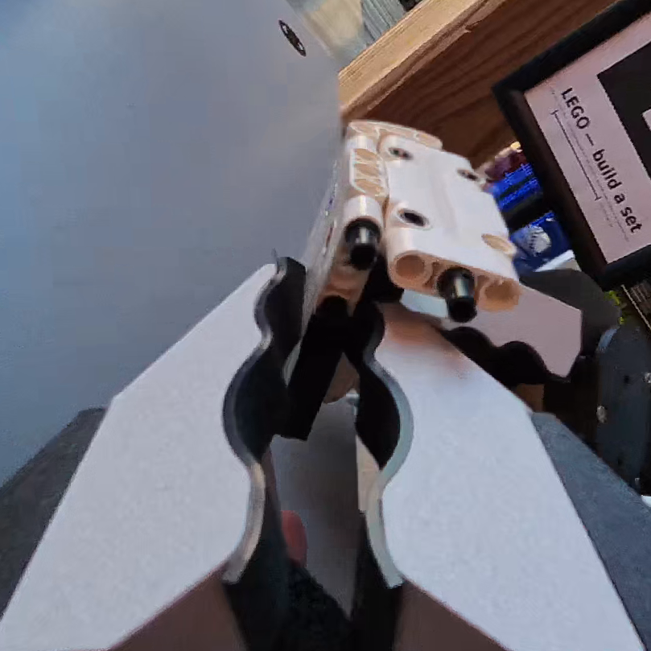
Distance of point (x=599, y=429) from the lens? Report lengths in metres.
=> 0.218
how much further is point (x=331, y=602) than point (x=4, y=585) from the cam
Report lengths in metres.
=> 0.127
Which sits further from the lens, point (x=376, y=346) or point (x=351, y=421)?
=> point (x=351, y=421)
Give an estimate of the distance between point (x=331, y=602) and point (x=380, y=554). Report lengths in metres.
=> 0.138
